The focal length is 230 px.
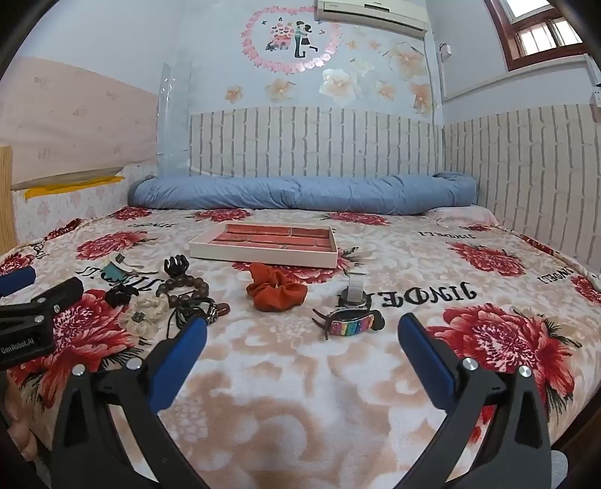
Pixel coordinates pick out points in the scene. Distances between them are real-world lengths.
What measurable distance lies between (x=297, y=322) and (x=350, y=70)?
163.5cm

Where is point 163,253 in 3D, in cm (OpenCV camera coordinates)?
(-33.8, 1.7, 49.6)

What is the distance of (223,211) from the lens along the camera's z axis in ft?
3.285

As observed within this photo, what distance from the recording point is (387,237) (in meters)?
0.669

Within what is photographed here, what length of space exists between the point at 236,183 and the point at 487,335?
1.152 metres

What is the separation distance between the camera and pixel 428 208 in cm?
103.8

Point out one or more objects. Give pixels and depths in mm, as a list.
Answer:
- rainbow clip (351, 321): 260 mm
- scrunchie (276, 292): 315 mm
- watch (354, 292): 313 mm
- bed (301, 376): 195 mm

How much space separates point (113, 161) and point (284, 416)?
4.567 ft

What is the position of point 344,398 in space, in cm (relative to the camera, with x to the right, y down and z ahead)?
(3.8, 13.3, 16.9)

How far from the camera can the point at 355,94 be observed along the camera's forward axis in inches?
50.41

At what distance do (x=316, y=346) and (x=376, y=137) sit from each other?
1491 mm

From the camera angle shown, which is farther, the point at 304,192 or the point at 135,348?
the point at 304,192

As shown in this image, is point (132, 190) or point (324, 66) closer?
point (132, 190)

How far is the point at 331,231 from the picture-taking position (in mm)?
633

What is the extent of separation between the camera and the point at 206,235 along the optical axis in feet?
1.856

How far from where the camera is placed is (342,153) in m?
1.416

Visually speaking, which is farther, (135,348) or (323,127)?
(323,127)

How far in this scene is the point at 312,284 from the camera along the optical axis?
0.409 meters
